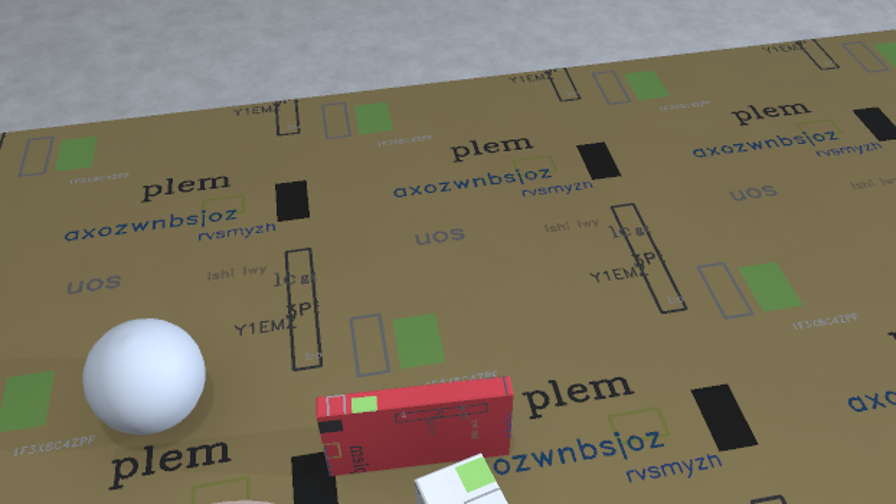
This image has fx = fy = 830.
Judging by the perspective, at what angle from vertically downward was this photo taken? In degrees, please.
About 44°.
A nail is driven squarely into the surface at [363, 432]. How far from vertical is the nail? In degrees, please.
About 90°.
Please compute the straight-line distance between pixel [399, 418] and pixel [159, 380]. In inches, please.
About 5 in.
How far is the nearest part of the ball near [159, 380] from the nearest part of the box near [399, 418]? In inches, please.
About 3 in.
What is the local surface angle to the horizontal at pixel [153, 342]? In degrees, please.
About 22°.
